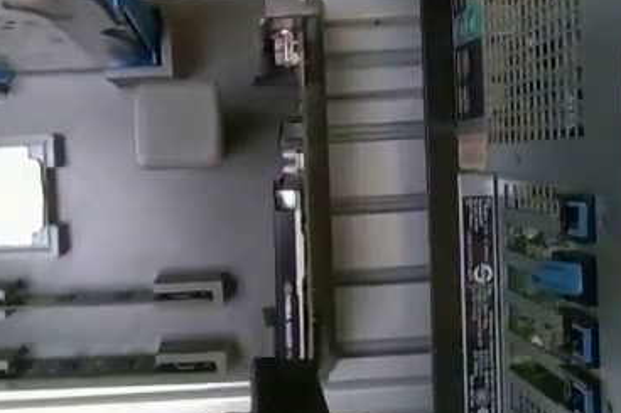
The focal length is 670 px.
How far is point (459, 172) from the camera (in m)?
0.343
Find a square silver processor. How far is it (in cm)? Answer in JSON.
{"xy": [4, 179], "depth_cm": 34.0}
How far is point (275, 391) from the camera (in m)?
0.131
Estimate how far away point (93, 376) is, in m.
0.347
